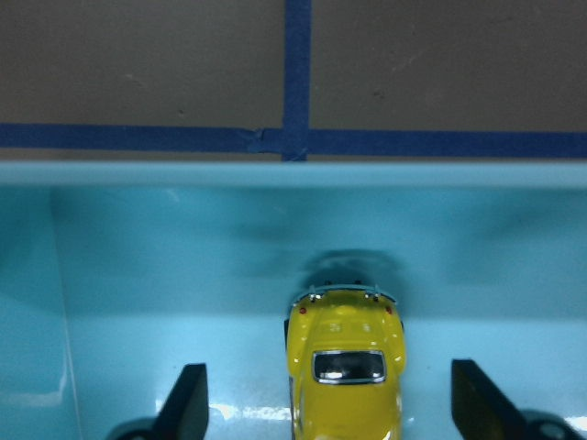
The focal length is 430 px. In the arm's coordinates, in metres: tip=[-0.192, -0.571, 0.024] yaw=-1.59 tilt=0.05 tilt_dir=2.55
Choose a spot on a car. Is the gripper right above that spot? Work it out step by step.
Car: at (343, 329)
Where the gripper would land: (326, 373)
Offset right in the picture ≈ 0.007 m
Offset up in the picture ≈ 0.018 m
Picture right, in the arm's axes = (cos(yaw), sin(yaw)) = (cos(-1.59), sin(-1.59)) = (-0.019, -1.000)
Picture up, in the arm's axes = (-sin(yaw), cos(yaw)) = (1.000, -0.019)
Move = offset right * picture right + offset up * picture up = 0.007 * (-0.019, -1.000) + 0.018 * (1.000, -0.019) = (0.018, -0.007) m
Goal = tip + move = (-0.192, -0.571) + (0.018, -0.007) = (-0.174, -0.578) m
Distance to move = sqrt(0.018^2 + (-0.007)^2) = 0.019 m
Lined up (within 0.02 m)? 0.019 < 0.02, so yes
